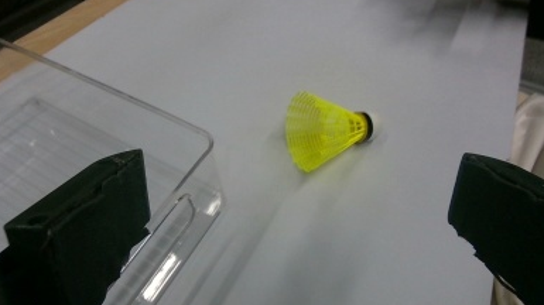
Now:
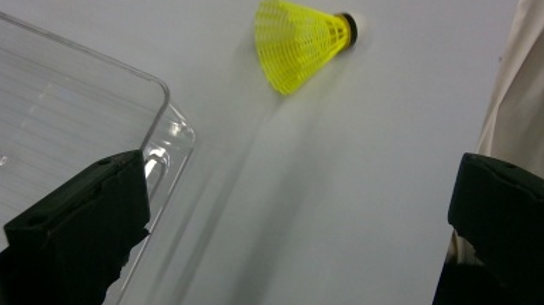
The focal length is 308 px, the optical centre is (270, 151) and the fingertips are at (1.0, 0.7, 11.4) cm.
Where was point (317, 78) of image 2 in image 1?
[338, 163]
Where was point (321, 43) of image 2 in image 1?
[341, 129]
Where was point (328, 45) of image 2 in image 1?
[347, 133]
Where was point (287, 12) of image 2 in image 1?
[314, 101]
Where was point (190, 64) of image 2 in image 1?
[229, 142]
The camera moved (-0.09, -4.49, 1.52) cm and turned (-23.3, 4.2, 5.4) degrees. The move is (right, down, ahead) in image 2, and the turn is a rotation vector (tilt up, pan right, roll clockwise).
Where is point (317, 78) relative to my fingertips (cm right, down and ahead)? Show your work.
Same point in image 1: (338, 163)
Lens distortion: small
Without the rotation = (338, 163) rotated by (23.3, -4.2, -5.4) degrees = (313, 27)
Shift in y = 27 - 78 = -51 px
Pixels from centre = 27 - 151 = -124 px
Depth = (focal length * move down - pixels from centre * move ahead) / shift = (308 * (-4.49) - (-124) * 1.52) / (-51) = (-1382.92 - (-188.48)) / (-51) = -1194.44 / (-51) = 23.4 cm
Right of the camera = (x - centre x) * depth / focal length = (317 - 270) * 23.4 / 308 = 3.6 cm
Down from the camera = (y - centre y) * depth / focal length = (78 - 151) * 23.4 / 308 = -5.5 cm
From the fingertips = (right, down, depth) - fingertips = (3.6, -5.5, 23.4) - (1.0, 0.7, 11.4) = (2.6, -6.2, 12.0) cm
Is that point where the fingertips would close? no
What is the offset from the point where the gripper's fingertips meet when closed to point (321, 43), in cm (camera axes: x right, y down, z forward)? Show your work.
Same point in image 1: (341, 129)
Lens distortion: small
Without the rotation = (341, 129) rotated by (23.3, -4.2, -5.4) degrees = (316, -14)
Shift in y = -14 - 43 = -57 px
Pixels from centre = -14 - 151 = -165 px
Depth = (focal length * move down - pixels from centre * move ahead) / shift = (308 * (-4.49) - (-165) * 1.52) / (-57) = (-1382.92 - (-250.8)) / (-57) = -1132.12 / (-57) = 19.9 cm
Right of the camera = (x - centre x) * depth / focal length = (321 - 270) * 19.9 / 308 = 3.3 cm
Down from the camera = (y - centre y) * depth / focal length = (43 - 151) * 19.9 / 308 = -7.0 cm
From the fingertips = (right, down, depth) - fingertips = (3.3, -7.0, 19.9) - (1.0, 0.7, 11.4) = (2.3, -7.7, 8.5) cm
Is that point where the fingertips would close? no
